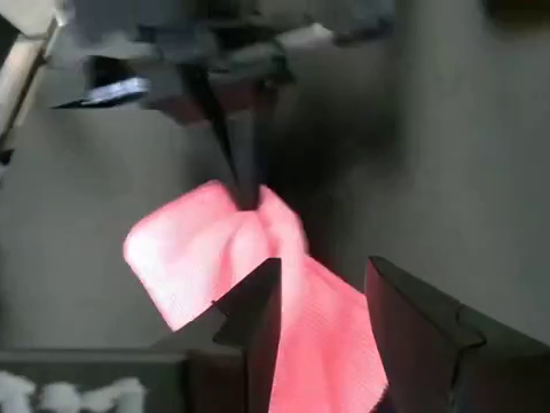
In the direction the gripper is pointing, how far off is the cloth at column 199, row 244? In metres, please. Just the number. 0.081
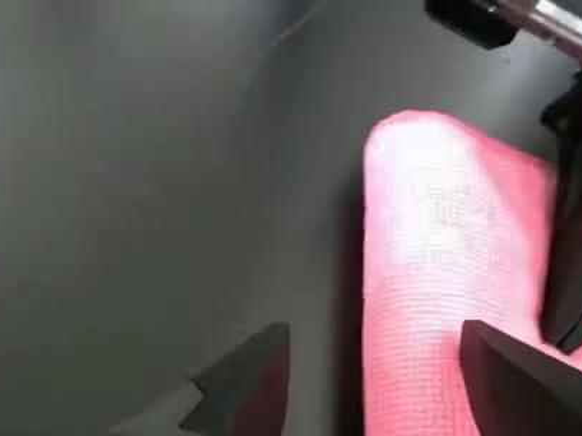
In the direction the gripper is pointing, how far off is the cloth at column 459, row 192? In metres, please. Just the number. 0.042
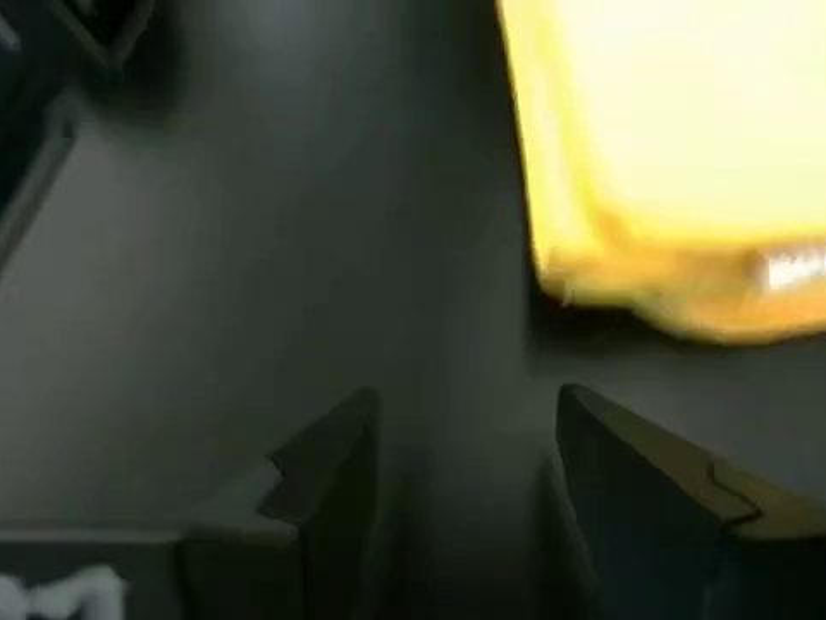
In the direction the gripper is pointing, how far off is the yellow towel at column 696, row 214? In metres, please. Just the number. 0.020
